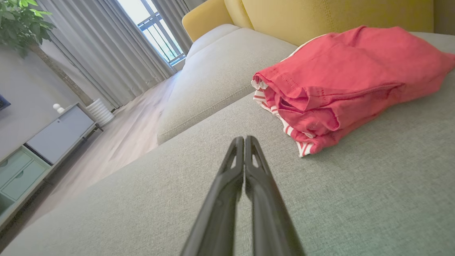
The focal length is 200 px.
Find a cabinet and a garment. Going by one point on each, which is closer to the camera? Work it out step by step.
Cabinet: pixel (44, 142), depth ≈ 193.6 cm
Garment: pixel (346, 82), depth ≈ 19.3 cm
Compare the depths: 19.3 < 193.6
Closer to the camera: garment
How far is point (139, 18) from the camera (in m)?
3.269
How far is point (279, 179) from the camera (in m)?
0.201
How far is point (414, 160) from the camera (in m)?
0.158
